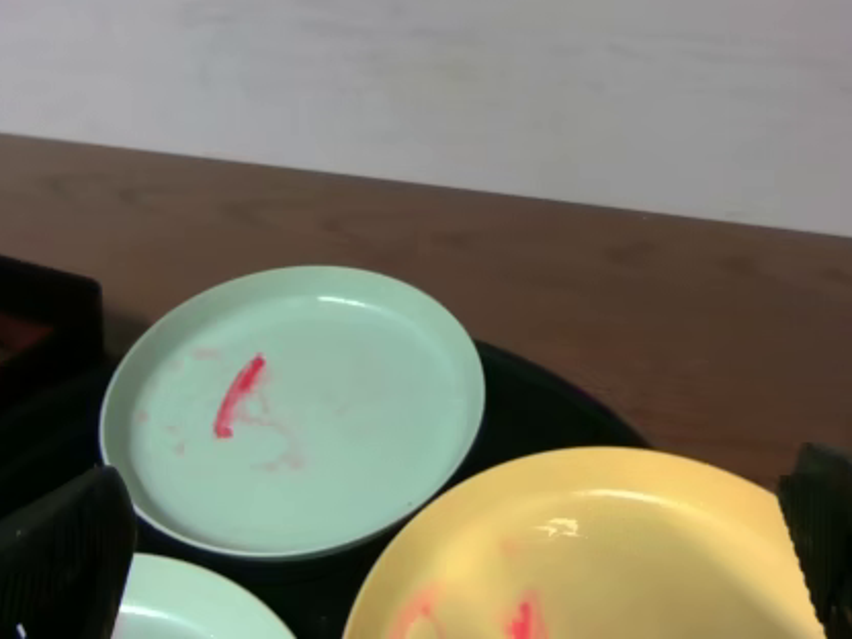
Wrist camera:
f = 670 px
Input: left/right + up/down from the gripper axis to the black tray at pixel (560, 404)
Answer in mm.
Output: Shift 60 mm right and 135 mm down.
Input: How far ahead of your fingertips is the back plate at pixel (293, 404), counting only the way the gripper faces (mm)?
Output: Around 212 mm to go.
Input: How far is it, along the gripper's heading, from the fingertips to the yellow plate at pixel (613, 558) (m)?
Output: The yellow plate at pixel (613, 558): 0.13 m.
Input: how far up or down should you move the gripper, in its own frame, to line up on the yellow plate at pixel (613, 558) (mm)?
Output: You'd move 155 mm down.
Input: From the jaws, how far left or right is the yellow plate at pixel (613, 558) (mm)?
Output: Close to 72 mm right.
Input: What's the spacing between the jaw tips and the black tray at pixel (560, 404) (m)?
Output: 0.26 m away.
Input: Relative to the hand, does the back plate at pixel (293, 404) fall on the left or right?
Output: I'd say left.
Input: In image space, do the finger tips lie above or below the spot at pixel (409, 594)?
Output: In the picture, the finger tips are above the spot at pixel (409, 594).
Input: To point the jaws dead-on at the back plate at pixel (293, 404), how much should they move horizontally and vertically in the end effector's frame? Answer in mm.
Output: The gripper should go 78 mm left and 137 mm down.
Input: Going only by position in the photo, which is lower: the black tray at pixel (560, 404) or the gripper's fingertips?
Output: In the photo, the gripper's fingertips appear lower than the black tray at pixel (560, 404).
